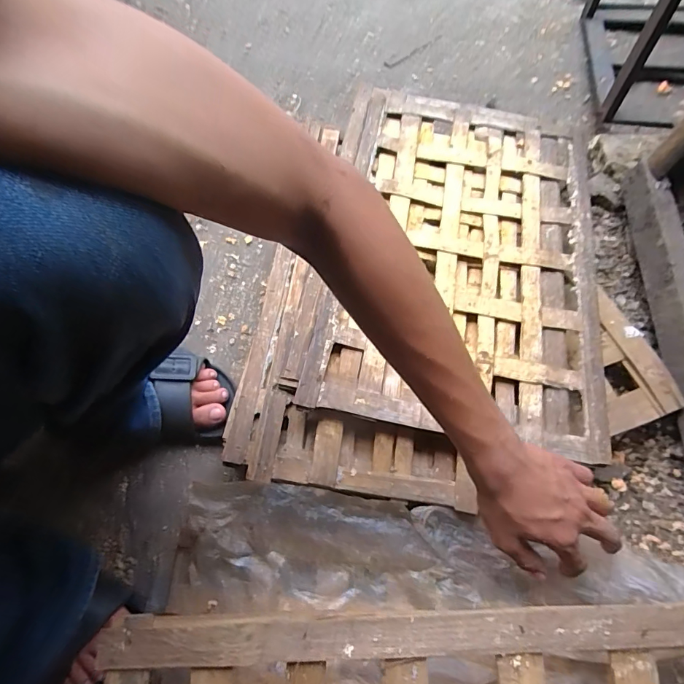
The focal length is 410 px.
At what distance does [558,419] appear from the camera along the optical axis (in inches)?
18.50

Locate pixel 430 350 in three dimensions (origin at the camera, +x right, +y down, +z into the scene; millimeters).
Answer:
(60, 6, 281)

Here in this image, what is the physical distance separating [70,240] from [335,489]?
360mm

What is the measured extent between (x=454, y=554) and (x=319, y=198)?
39.2 centimetres

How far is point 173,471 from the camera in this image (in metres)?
0.523

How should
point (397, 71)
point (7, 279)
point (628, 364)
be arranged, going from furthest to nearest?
point (397, 71)
point (628, 364)
point (7, 279)

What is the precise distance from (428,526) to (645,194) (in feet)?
1.860

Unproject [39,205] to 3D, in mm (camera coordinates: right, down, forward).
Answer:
(-109, -49, 150)

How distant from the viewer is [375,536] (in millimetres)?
437

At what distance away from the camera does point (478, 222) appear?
0.596 m

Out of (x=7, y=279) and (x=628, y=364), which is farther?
(x=628, y=364)

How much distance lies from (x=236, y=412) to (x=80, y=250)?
35.2 cm

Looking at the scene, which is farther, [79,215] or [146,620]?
[146,620]

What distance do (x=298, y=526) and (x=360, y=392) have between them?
0.515ft

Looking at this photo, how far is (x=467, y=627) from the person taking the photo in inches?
11.69

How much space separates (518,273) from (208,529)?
0.484m

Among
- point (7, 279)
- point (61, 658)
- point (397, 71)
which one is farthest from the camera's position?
point (397, 71)

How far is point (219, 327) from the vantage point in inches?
23.78

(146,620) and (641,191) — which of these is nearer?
(146,620)

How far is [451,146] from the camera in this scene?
25.15 inches

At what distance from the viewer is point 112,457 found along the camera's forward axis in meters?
0.497

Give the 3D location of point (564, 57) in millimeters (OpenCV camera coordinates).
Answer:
(458, -584, 853)

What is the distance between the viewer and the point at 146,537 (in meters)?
0.501
